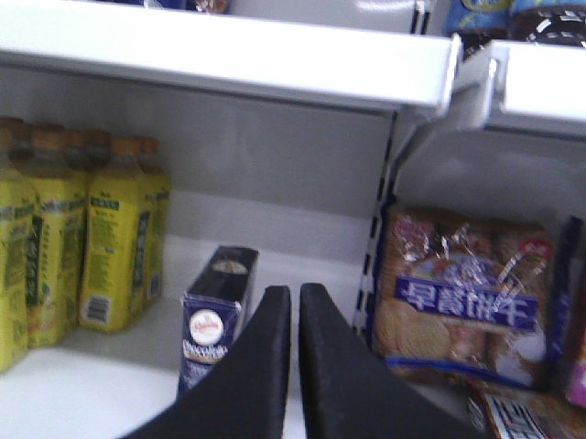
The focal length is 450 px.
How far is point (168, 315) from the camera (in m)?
0.563
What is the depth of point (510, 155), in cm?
50.9
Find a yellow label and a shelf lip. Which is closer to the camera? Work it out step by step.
Yellow label: at (119, 206), depth ≈ 47.3 cm
Shelf lip: at (377, 70), depth ≈ 19.5 cm
Depths: 19.5 < 47.3
Closer: shelf lip
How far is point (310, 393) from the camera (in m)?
0.085
